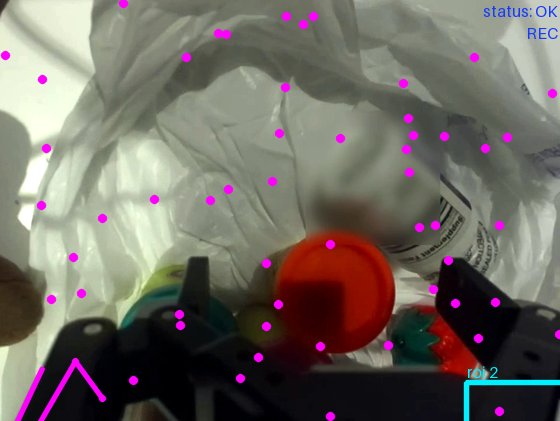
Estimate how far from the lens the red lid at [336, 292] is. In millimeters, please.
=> about 177 mm
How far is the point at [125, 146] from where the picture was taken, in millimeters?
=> about 197 mm
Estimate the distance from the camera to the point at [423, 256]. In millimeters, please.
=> about 206 mm
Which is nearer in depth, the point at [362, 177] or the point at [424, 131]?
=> the point at [362, 177]
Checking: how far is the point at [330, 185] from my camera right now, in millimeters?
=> about 207 mm
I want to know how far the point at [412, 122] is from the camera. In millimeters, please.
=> about 227 mm
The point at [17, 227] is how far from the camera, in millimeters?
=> about 195 mm
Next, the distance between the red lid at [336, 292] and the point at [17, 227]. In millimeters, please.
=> about 152 mm
